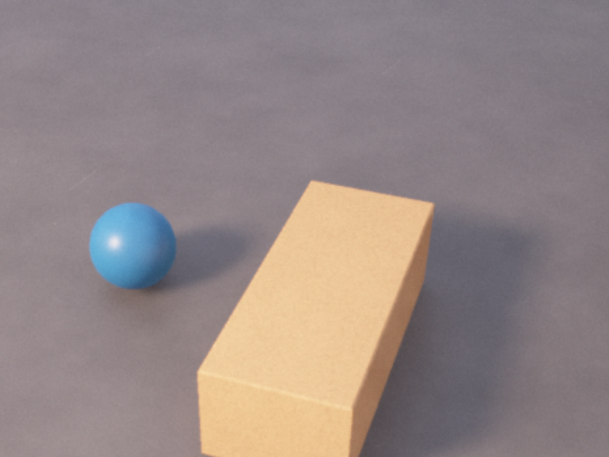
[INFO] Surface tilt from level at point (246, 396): 90°
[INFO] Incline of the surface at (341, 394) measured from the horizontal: 0°
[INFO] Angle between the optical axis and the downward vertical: 55°
